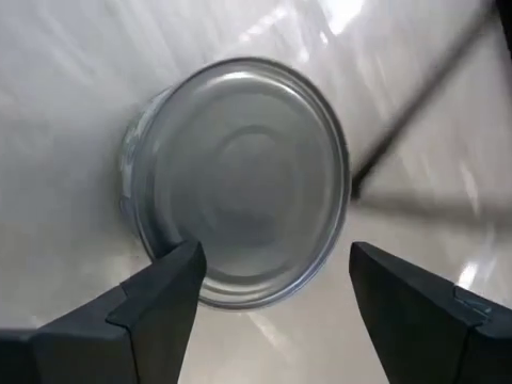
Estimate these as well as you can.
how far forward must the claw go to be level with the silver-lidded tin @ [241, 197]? Close to 0.7 centimeters.
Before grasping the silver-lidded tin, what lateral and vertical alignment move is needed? You'd go 1.1 centimeters to the left and 1.7 centimeters up.
